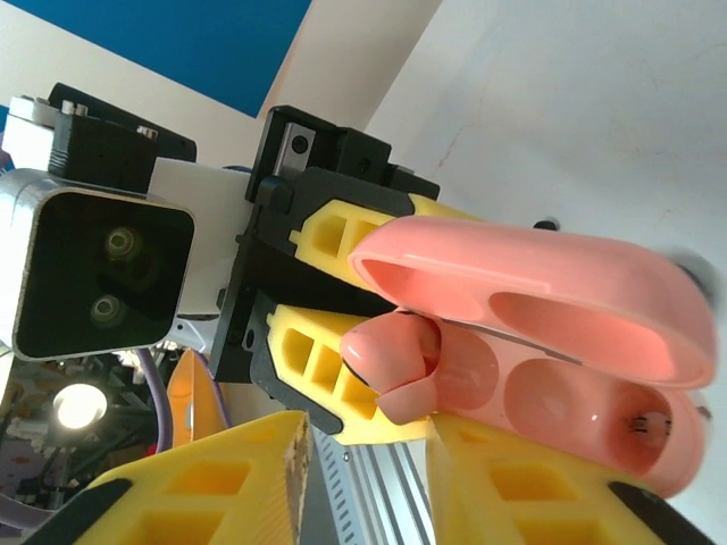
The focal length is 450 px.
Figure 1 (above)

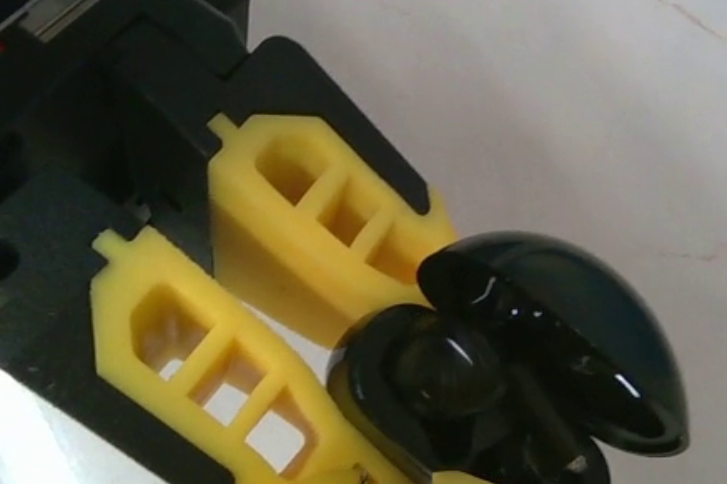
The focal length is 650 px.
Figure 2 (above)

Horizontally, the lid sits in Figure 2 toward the right.
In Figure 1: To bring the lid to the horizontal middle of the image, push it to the left.
